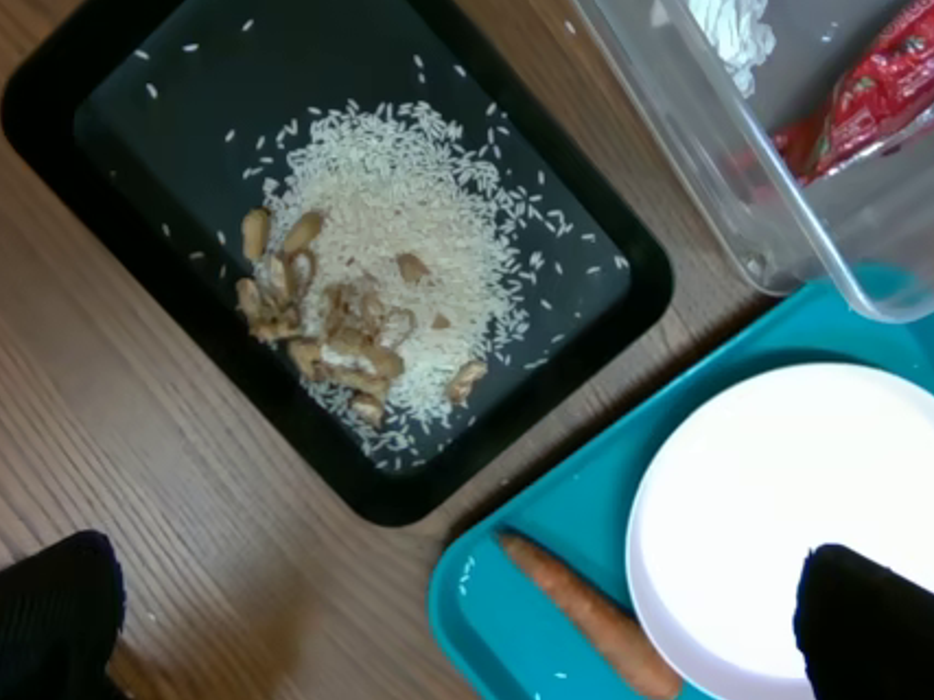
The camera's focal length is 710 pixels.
How much left-right adjustment before the fingers are lined up with the shallow black rectangular tray at (x=55, y=106)? Reply in plain English. 193 mm to the left, approximately.
Along the viewing direction, how far away is the shallow black rectangular tray at (x=55, y=106)? Reply in plain English. The camera is 336 mm from the shallow black rectangular tray at (x=55, y=106).
In the gripper's frame, what's the up/down move from the current aim to the shallow black rectangular tray at (x=55, y=106)? Reply in plain English. It's 16 mm up.
